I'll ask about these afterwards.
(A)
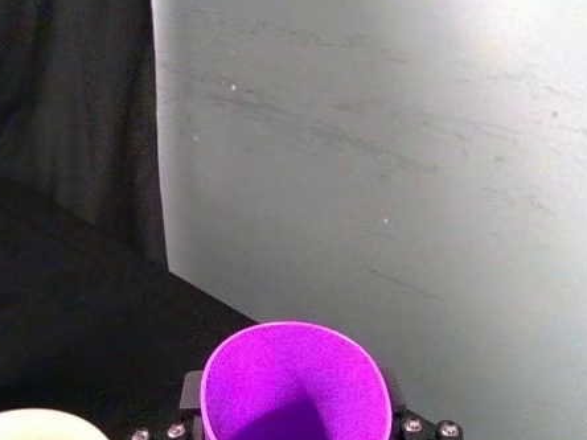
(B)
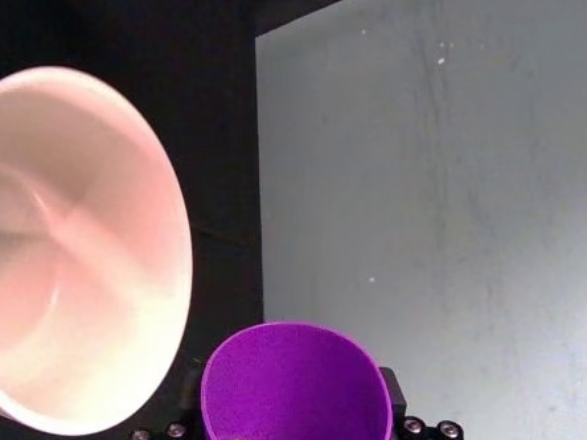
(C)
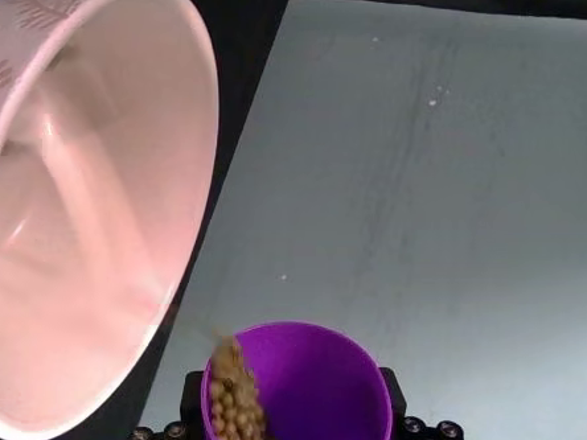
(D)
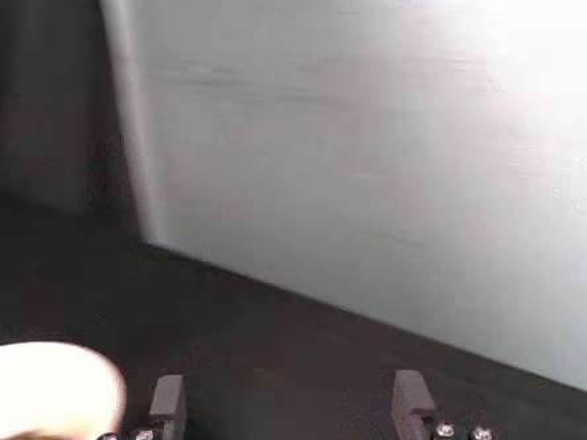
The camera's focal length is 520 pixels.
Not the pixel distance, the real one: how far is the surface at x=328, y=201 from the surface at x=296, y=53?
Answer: 23.6 centimeters
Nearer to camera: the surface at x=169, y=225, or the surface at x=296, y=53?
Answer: The surface at x=296, y=53
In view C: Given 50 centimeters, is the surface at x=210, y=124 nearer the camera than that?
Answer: Yes
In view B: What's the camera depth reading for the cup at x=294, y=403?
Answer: 16.9 centimeters
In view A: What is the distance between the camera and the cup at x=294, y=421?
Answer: 16.9 centimeters
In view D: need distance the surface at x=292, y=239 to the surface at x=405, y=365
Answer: 47.5 centimeters
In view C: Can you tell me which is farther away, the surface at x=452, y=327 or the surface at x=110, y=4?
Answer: The surface at x=452, y=327
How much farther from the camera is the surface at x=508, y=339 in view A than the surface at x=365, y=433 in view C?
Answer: 58.7 centimeters
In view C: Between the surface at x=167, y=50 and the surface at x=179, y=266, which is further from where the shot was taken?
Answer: The surface at x=179, y=266
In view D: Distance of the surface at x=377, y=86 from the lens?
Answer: 73.9 centimeters
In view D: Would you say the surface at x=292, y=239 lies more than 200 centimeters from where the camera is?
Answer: No
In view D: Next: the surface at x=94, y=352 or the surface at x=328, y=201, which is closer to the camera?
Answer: The surface at x=94, y=352
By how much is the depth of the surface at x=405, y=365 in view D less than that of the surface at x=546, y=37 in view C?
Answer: 36.8 centimeters
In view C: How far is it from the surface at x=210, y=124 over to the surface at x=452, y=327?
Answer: 61.0 centimeters
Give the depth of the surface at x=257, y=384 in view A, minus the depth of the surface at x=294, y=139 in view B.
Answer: -70.4 centimeters
